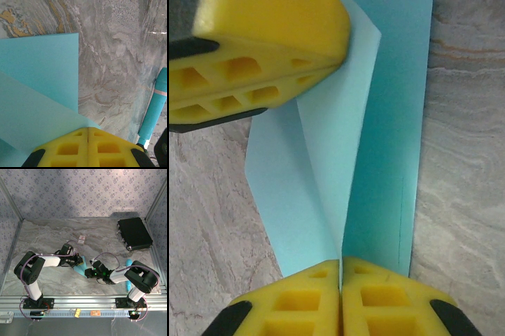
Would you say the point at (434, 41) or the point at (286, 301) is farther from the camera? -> the point at (434, 41)
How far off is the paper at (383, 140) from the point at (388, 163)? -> 0.008 metres
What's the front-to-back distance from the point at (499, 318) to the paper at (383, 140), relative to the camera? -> 0.026 metres
